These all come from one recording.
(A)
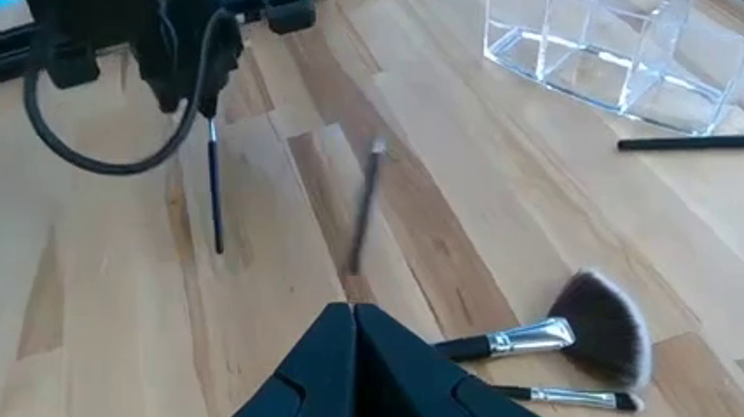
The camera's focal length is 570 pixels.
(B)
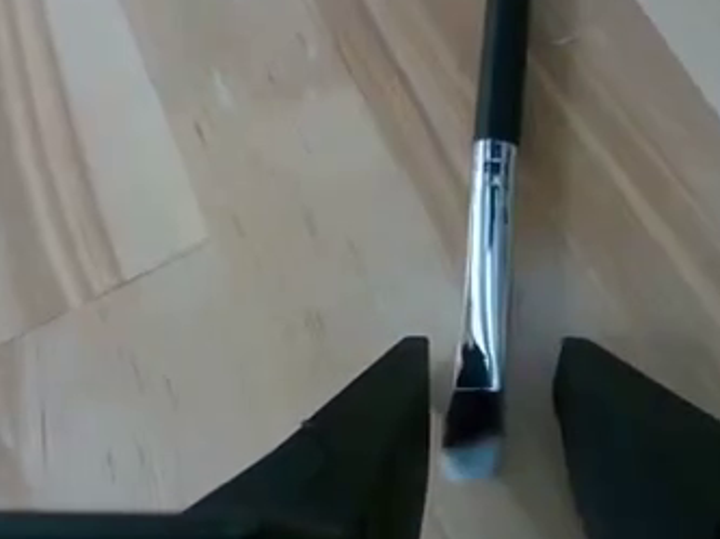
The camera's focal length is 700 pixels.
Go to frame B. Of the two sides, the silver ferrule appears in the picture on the right.
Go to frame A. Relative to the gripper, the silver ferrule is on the right.
